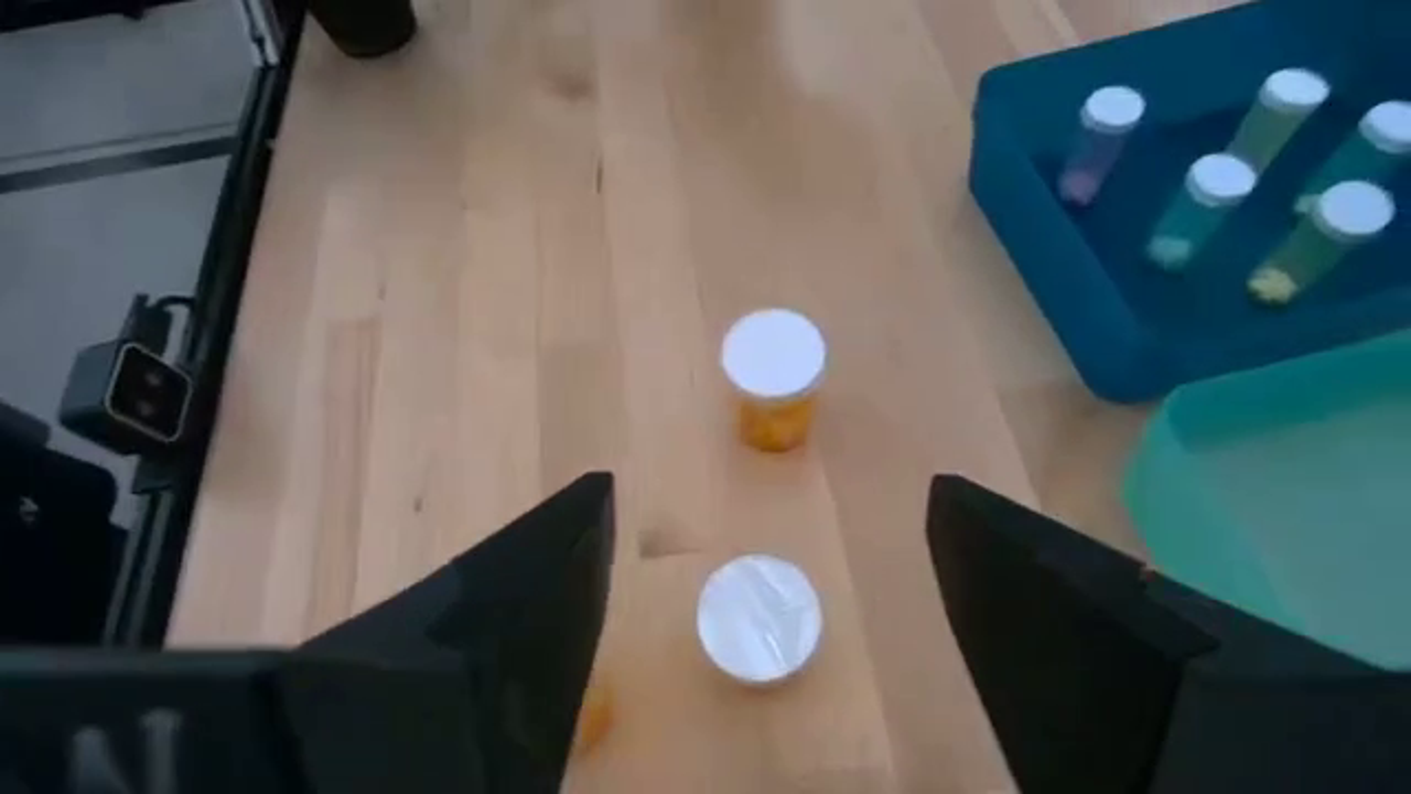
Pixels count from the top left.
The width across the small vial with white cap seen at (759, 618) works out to 4.4 centimetres.
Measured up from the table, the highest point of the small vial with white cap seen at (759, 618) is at 6.7 centimetres.
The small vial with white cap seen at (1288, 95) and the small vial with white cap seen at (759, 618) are 37.1 centimetres apart.
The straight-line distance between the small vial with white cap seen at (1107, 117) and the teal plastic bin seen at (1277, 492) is 19.9 centimetres.
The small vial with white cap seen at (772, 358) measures 3.7 centimetres across.
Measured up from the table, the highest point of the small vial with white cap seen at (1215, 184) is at 6.5 centimetres.
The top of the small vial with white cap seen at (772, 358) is 6.6 centimetres above the table.
